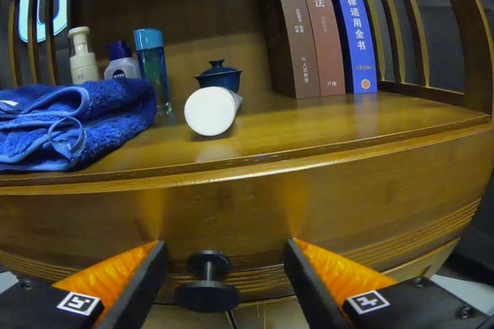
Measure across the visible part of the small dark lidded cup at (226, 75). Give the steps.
Real span ≈ 5.4 cm
Edges: (203, 72), (240, 78)
Apparent span = √((240 - 203)² + (78 - 72)²) = 37 px
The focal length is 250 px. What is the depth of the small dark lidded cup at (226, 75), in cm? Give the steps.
Distance from the camera = focal length × real span / apparent span = 250 × 5.4 / 37 = 36.5 cm
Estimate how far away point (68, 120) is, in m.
0.142
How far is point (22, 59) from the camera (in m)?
0.262
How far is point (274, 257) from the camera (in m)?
0.136
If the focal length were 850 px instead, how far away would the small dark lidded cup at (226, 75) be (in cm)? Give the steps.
Distance from the camera = focal length × real span / apparent span = 850 × 5.4 / 37 = 124.1 cm
